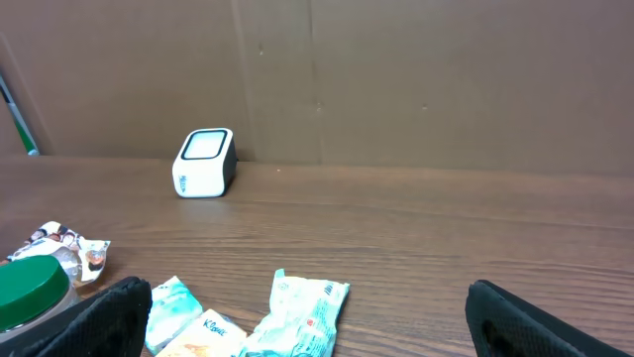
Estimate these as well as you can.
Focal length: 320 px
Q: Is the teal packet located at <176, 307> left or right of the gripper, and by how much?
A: Left by 5.0 inches
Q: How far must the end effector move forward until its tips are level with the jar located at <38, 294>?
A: 4.8 inches
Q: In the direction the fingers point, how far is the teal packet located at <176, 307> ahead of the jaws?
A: 5.7 inches
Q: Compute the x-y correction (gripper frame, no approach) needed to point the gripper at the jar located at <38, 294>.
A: Left by 8.8 inches, down by 4.8 inches
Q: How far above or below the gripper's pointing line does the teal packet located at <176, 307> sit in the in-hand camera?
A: Down by 6.3 inches
